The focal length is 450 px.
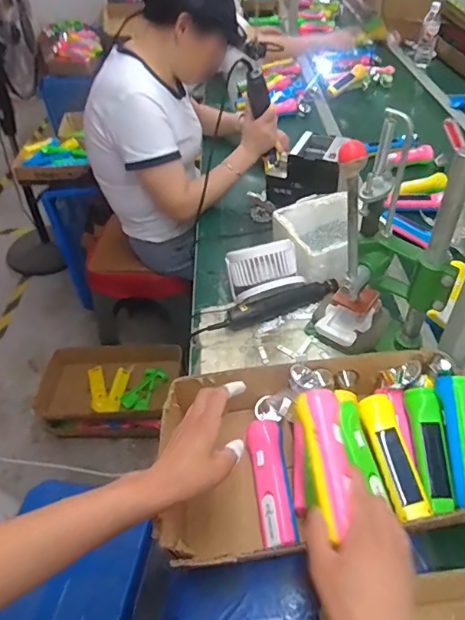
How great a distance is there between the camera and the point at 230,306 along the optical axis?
0.857m

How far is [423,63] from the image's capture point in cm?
171.2

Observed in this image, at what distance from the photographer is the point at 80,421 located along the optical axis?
4.761 feet

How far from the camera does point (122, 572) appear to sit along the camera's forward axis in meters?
0.853

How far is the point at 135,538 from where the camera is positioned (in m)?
0.874

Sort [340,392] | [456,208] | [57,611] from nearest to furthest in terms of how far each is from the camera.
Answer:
[456,208], [340,392], [57,611]

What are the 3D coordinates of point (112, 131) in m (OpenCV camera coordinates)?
(-0.263, -0.401, 0.994)

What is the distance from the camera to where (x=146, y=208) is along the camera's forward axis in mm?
1140

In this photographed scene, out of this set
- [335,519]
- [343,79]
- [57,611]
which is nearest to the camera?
[335,519]

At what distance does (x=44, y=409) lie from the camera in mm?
1439

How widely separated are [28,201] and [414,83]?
5.541ft

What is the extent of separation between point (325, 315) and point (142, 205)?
1.946 feet

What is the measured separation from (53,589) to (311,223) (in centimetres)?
83.3

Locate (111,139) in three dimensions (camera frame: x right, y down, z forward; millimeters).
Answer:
(-270, -390, 1012)

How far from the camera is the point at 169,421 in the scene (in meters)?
0.635

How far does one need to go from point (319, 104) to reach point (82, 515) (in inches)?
55.79

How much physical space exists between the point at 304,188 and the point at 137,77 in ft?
1.465

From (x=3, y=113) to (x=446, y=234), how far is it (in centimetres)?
173.1

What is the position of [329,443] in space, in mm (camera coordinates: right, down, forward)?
(107, 142, 487)

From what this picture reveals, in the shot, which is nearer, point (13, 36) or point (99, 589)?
point (99, 589)

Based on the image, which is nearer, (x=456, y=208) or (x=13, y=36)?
(x=456, y=208)

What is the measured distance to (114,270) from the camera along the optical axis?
133.3cm

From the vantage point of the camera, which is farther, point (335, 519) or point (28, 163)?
point (28, 163)
